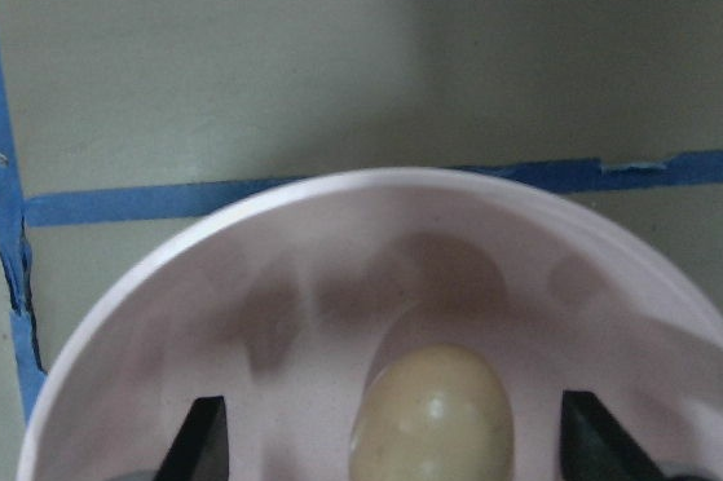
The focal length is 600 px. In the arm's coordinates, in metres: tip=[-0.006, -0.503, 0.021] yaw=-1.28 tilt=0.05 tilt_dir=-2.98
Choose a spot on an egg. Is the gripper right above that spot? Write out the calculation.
Egg: at (433, 423)
Going straight down, the gripper lands at: (390, 414)
Offset right in the picture ≈ 0.010 m
Offset up in the picture ≈ 0.004 m
Picture right, in the arm's axes = (cos(yaw), sin(yaw)) = (cos(-1.28), sin(-1.28)) = (0.287, -0.958)
Picture up, in the arm's axes = (-sin(yaw), cos(yaw)) = (0.958, 0.287)
Move = offset right · picture right + offset up · picture up = 0.010 · (0.287, -0.958) + 0.004 · (0.958, 0.287) = (0.007, -0.008) m
New position = tip + move = (-0.006, -0.503) + (0.007, -0.008) = (0.001, -0.511) m
Length of the move = √(0.007² + (-0.008)²) = 0.011 m
Lined up (within 0.02 m)? 0.011 < 0.02, so yes
